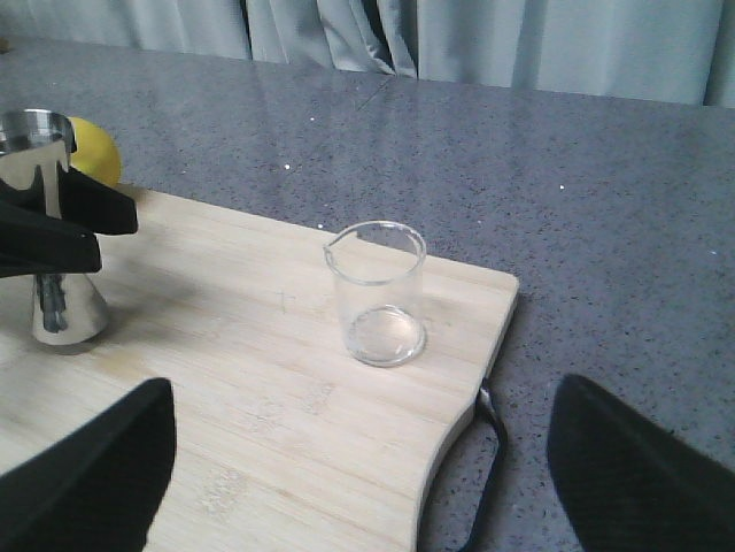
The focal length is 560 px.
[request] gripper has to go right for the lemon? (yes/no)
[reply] no
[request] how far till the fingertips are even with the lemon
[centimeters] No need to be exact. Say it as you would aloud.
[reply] thirty centimetres
